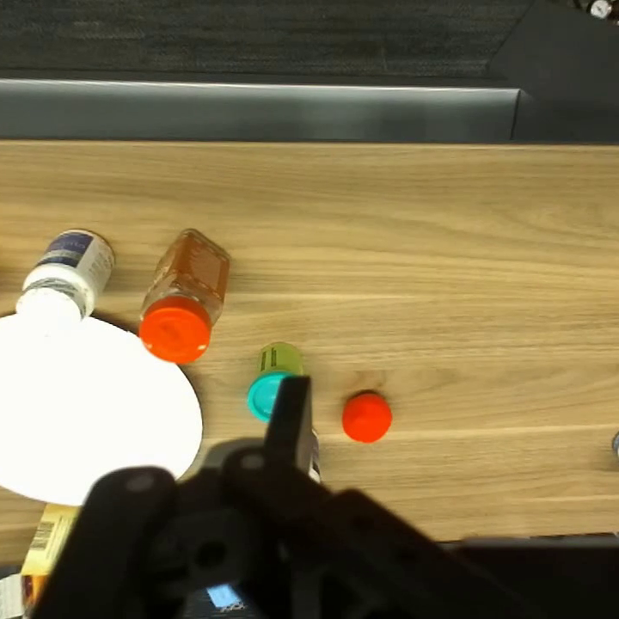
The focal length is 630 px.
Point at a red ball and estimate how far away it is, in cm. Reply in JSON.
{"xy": [367, 418], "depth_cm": 54.8}
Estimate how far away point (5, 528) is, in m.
0.63
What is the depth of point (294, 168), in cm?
46.1
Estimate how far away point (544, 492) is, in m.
0.68
